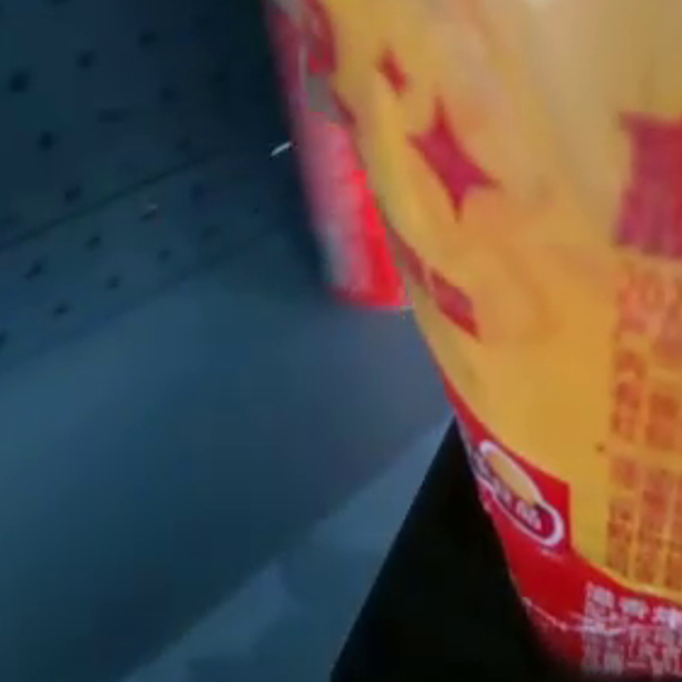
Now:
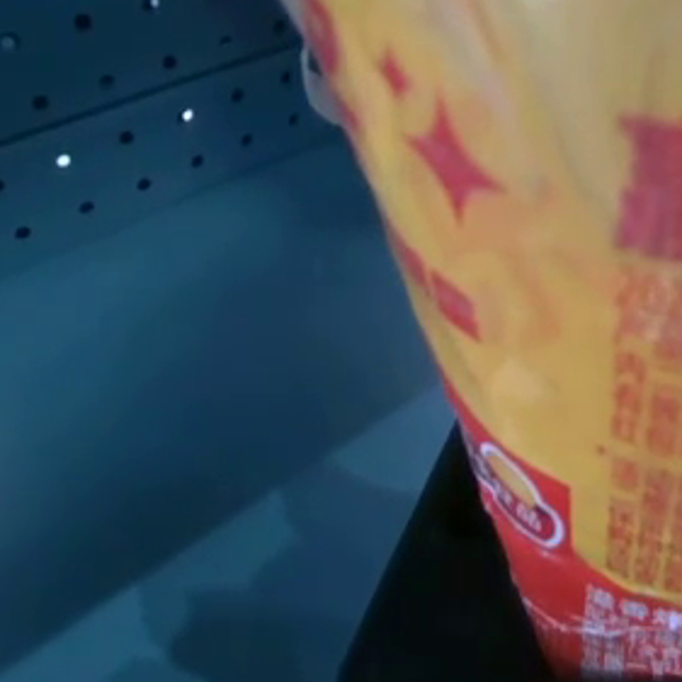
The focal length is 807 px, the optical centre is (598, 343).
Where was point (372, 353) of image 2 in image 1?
[339, 432]
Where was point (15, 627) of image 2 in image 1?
out of view
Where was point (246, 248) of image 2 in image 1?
[214, 337]
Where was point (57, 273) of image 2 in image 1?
[32, 375]
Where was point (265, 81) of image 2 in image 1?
[222, 178]
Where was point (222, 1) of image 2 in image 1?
[177, 109]
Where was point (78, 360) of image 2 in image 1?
[57, 461]
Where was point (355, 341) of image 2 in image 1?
[322, 422]
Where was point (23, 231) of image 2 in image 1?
out of view
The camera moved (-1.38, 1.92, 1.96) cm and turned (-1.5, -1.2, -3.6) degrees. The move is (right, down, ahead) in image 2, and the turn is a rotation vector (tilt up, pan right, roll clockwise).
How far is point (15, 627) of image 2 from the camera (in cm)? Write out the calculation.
Match in image 1: out of view, so can't triangulate
Depth ≈ 24.8 cm
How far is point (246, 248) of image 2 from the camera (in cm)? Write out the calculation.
Match in image 1: (214, 337)
Lens distortion: small
With the camera's turn undone = (214, 337) rotated by (1.5, 1.2, 3.6) degrees = (236, 293)
Parallax in y = 293 - 248 = 45 px
Pixels from centre = 293 - 343 = -50 px
Depth = (focal length × move down - pixels from centre × move ahead) / parallax = (807 × 1.92 - (-50) × 1.96) / 45 = (1549.44 - (-98)) / 45 = 1647.44 / 45 = 36.6 cm
